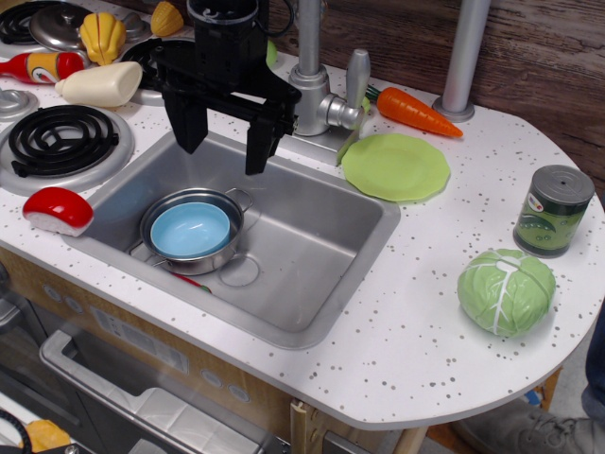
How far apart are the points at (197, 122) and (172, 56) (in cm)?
5.3
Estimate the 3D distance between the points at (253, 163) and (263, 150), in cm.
1.5
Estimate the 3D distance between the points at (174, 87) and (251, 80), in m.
0.052
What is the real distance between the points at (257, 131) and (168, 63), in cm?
7.0
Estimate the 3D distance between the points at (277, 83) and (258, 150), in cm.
4.5
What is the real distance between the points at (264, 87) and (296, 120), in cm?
3.0
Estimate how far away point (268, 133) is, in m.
0.362
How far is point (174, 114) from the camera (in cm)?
37.9
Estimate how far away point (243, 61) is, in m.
0.344
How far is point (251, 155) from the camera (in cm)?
38.1
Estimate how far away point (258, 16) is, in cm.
34.4
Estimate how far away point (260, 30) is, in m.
0.355
